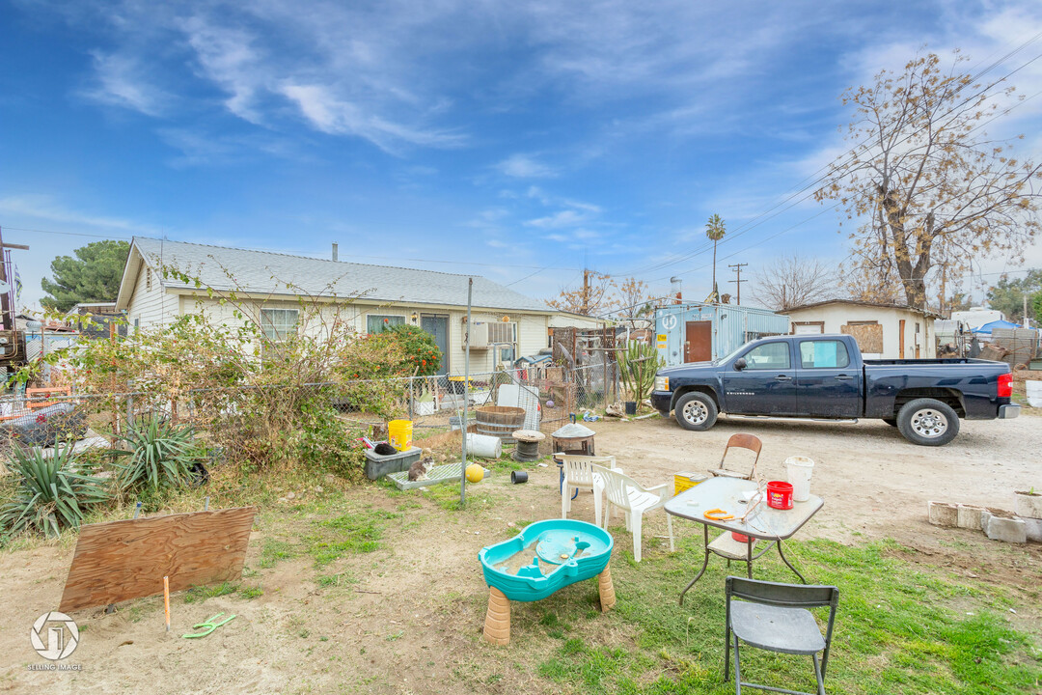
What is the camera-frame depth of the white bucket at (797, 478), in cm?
343.2
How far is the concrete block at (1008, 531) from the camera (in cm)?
422.3
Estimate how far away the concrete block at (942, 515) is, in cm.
465.6
